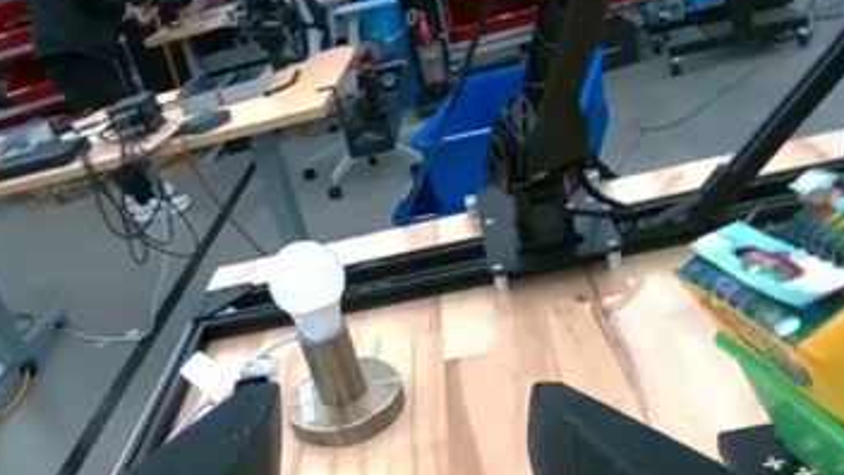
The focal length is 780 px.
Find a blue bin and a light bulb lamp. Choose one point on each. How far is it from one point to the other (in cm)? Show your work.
Blue bin: at (454, 171), depth ~ 194.5 cm
Light bulb lamp: at (346, 401), depth ~ 63.0 cm
Difference in the image plane ~ 47.6 cm
Depth difference = 194.5 - 63.0 = 131.5 cm
Distance = sqrt(difference in the image plane**2 + depth difference**2) = sqrt(47.6**2 + 131.5**2) = 139.8 cm
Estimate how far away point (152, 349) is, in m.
2.790
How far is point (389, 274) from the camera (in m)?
0.825
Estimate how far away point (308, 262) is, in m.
0.585
